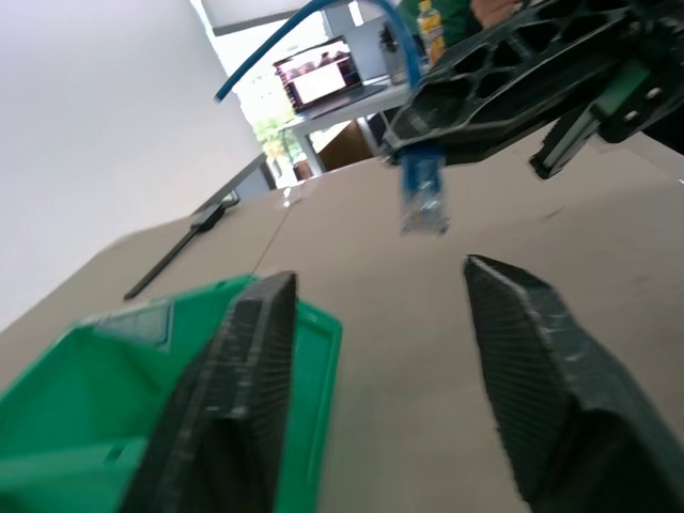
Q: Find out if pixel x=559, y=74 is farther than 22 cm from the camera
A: no
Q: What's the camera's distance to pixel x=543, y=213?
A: 32.2 cm
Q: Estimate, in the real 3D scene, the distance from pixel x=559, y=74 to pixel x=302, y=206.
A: 49.0 cm
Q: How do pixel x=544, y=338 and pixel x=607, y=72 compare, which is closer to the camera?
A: pixel x=544, y=338
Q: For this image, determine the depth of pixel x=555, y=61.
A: 10.5 cm
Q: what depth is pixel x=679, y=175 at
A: 29.3 cm
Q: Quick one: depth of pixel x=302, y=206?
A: 58.4 cm
